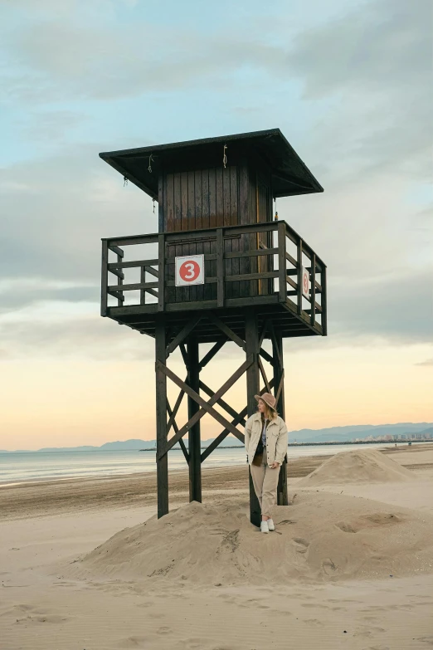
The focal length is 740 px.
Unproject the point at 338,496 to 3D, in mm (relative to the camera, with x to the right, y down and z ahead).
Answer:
(2082, 2942, 12609)

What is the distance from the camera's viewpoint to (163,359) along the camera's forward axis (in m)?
13.2

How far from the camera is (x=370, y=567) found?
9852mm

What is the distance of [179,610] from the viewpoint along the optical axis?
8.01m

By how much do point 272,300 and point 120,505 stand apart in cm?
1205

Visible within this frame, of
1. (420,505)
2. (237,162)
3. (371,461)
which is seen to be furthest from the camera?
(371,461)

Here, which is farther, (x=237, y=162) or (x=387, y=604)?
(x=237, y=162)

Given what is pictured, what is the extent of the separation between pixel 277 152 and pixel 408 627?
372 inches

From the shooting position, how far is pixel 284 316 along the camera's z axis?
13.2 meters

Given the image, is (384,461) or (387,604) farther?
(384,461)

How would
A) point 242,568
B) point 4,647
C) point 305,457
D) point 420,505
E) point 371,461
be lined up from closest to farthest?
point 4,647 → point 242,568 → point 420,505 → point 371,461 → point 305,457

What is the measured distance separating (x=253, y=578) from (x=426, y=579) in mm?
2196

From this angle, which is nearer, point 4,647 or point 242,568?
point 4,647

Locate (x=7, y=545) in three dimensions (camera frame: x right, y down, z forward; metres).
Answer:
(-4.09, 4.32, 14.42)

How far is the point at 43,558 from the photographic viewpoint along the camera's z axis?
12.7 metres

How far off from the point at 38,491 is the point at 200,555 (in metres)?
23.0

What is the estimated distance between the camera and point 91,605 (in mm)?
8352

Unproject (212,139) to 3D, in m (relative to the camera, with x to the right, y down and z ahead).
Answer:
(-0.07, -3.28, 12.98)

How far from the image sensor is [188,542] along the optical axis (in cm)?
1073

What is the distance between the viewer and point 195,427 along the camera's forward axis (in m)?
14.4

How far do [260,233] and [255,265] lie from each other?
0.88 m

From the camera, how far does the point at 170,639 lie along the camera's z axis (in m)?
6.87

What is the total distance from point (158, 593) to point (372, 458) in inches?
673
